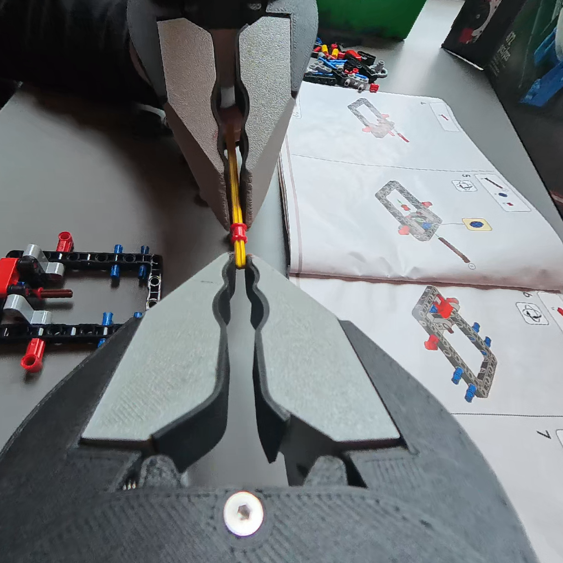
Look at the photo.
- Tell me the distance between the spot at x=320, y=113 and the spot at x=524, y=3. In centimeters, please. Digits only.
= 29
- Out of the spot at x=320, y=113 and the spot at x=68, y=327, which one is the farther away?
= spot at x=320, y=113
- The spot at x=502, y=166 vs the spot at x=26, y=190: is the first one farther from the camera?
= Yes.
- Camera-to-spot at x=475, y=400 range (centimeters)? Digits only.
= 19
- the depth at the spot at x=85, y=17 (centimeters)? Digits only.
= 24
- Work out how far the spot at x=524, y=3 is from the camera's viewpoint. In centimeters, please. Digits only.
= 42
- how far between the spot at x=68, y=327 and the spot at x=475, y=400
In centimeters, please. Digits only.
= 22
